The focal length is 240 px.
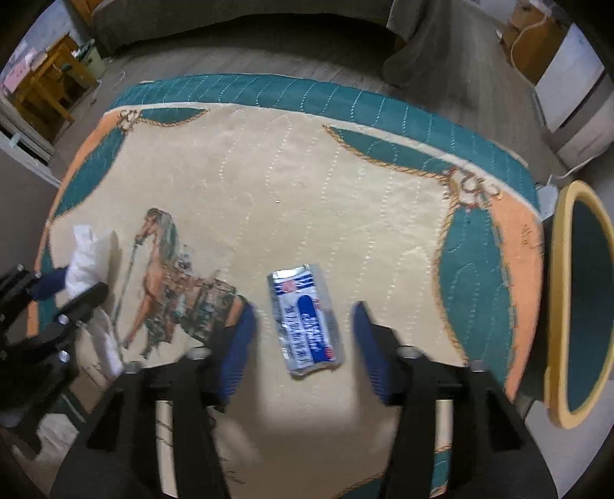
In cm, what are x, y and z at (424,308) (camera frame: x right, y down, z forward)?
(6.9, 3.2, 12.0)

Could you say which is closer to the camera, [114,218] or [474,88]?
[114,218]

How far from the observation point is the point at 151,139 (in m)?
0.166

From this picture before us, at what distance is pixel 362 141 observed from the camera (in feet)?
0.472

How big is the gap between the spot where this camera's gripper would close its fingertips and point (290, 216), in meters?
0.059

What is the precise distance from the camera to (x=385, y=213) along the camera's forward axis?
13.5cm

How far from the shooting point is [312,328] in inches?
4.56

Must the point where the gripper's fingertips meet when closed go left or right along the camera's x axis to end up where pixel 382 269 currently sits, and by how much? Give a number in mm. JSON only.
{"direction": "right", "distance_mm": 43}

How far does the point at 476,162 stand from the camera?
13.1 centimetres

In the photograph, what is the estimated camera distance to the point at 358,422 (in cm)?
10.7

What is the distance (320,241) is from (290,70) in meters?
0.594

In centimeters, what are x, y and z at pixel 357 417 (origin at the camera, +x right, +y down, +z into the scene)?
(3.1, 9.5, 10.8)

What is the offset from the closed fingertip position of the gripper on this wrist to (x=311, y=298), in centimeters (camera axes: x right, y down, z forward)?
(0.3, -1.3, -0.9)

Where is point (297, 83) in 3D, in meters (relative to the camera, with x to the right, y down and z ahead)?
(-0.005, -0.138, 0.159)

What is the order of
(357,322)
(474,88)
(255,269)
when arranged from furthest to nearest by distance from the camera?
1. (474,88)
2. (255,269)
3. (357,322)

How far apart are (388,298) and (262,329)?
2.88 inches

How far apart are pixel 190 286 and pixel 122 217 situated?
9.6 cm

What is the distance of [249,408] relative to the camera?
115mm

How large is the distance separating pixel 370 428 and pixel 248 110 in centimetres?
23.4

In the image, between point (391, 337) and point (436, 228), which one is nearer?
point (391, 337)

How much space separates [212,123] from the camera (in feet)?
0.525

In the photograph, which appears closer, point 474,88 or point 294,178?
point 294,178

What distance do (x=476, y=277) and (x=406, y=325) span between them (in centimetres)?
5.6

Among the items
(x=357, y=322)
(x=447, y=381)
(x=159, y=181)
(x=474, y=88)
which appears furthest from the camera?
(x=474, y=88)

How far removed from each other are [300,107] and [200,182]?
0.301ft

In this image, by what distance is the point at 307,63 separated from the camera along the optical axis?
49.7 centimetres

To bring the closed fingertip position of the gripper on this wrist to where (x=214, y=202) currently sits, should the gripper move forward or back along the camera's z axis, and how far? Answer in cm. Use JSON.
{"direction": "forward", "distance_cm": 1.9}
